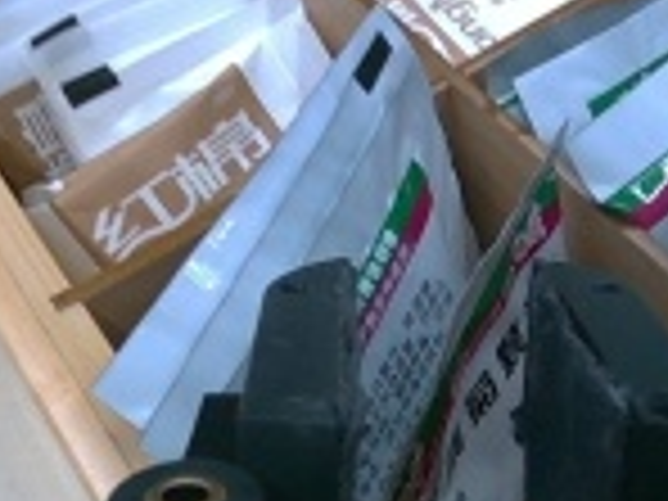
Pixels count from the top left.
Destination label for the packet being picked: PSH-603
Prompt: Could you check if the upright sachet near (462, 412) is closer to the camera than 6 cm? (yes/no)
Response: No.

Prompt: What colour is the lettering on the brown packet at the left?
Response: The large characters on it are white.

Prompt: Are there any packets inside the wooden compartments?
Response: Yes, several packets are standing in the wooden compartments.

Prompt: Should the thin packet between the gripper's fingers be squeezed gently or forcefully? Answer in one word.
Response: Gently

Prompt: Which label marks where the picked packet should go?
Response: PSH-603

